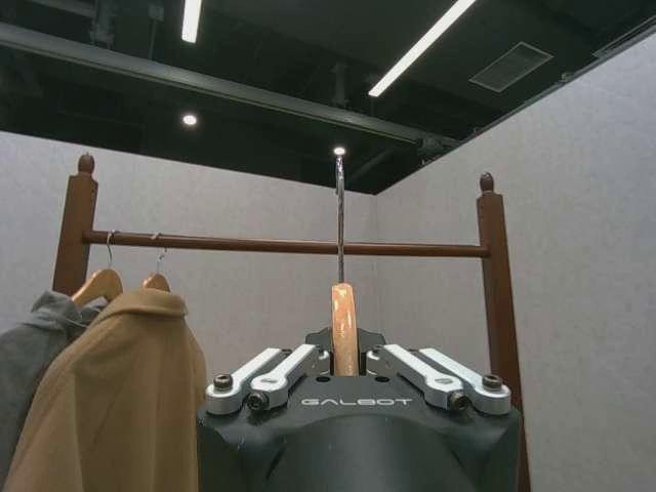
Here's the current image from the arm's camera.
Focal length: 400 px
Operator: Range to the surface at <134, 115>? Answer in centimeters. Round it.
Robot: 517
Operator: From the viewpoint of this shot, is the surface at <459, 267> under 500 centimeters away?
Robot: Yes
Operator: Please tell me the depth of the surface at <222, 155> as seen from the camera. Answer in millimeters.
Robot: 5568
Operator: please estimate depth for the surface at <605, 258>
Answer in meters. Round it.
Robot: 1.32
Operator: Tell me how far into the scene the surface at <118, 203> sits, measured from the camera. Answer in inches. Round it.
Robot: 84
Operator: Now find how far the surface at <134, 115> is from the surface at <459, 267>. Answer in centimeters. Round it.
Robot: 484
